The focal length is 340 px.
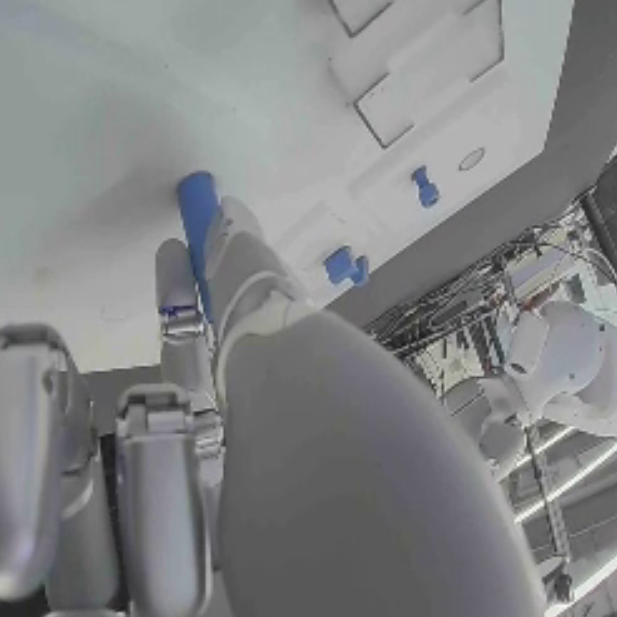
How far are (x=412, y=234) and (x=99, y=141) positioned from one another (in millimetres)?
288

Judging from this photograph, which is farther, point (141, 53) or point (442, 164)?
point (442, 164)

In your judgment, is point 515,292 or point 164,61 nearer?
point 164,61

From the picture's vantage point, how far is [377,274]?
0.402 m

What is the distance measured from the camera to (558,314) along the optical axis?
301mm

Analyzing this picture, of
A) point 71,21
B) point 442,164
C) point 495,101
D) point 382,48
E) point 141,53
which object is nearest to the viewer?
point 71,21

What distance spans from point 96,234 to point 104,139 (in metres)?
0.045

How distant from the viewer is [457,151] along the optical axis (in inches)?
8.60

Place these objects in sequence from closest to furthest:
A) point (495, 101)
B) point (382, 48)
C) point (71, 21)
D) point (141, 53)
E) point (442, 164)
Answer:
point (71, 21)
point (141, 53)
point (382, 48)
point (495, 101)
point (442, 164)

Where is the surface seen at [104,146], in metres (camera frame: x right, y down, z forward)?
(-0.074, -0.049, 0.107)

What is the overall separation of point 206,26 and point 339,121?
0.080 metres

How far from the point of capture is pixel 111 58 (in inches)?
3.33

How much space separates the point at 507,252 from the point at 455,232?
327 millimetres

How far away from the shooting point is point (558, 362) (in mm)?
290

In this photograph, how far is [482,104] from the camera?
0.183 meters

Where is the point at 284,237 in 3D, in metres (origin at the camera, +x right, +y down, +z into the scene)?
(-0.016, -0.038, 0.221)

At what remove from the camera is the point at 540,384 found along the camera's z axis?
0.980ft

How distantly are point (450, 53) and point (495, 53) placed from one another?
0.079 ft

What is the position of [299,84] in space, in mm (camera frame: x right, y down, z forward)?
(-3, -74, 130)

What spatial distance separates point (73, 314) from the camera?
17.5cm

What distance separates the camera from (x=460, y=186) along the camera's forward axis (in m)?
0.272

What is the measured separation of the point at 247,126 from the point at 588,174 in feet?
1.861
